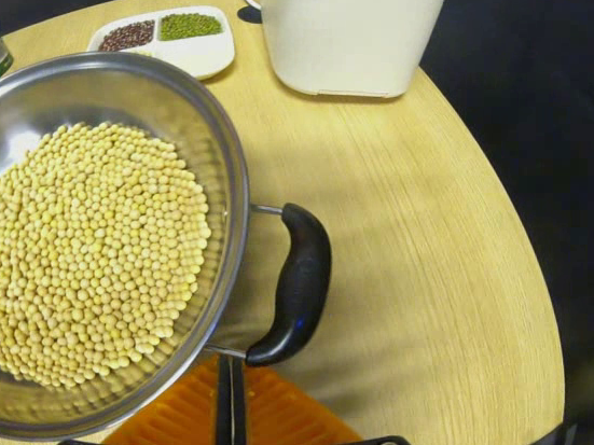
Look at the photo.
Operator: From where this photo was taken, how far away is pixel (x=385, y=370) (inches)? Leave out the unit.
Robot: 7.0
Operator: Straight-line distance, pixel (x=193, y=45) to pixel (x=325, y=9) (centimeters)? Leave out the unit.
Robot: 15.9
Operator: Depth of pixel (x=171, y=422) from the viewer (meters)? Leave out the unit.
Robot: 0.085
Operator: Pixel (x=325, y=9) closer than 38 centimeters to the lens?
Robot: yes
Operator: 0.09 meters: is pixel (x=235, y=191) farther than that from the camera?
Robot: yes
